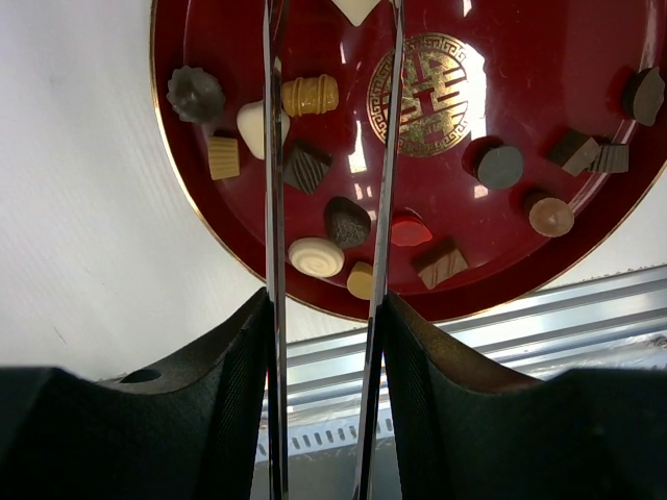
> Left or right: which direction should I push the gold emblem at (434, 122) to close its gap with the photo's centre line?
left
> To grab the gold emblem at (434, 122), should the gripper move toward the left or right side of the image?
right
